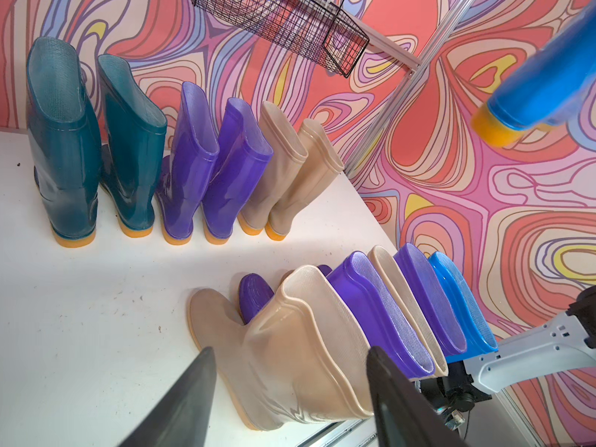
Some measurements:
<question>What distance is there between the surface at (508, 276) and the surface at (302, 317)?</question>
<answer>around 718 millimetres</answer>
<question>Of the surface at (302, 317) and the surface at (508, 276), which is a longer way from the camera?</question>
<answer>the surface at (508, 276)</answer>
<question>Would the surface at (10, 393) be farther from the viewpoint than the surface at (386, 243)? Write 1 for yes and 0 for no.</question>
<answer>0</answer>
